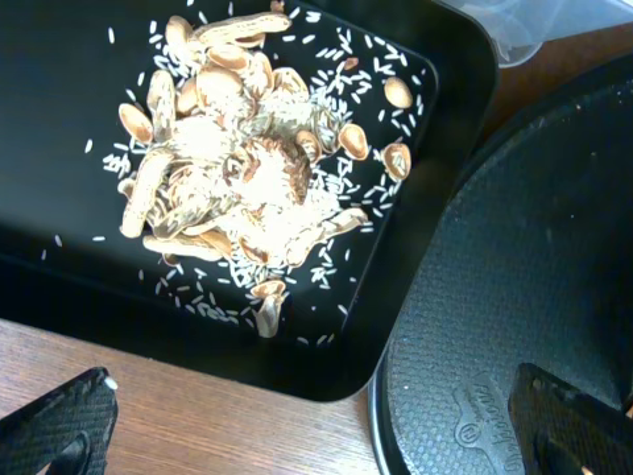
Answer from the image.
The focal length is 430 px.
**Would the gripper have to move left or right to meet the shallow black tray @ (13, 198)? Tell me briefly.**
Left!

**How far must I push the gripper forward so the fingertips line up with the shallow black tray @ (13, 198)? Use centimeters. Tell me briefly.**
Approx. 12.3 centimeters.

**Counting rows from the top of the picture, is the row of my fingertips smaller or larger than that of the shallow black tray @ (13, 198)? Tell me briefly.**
The row number is larger for the fingertips.

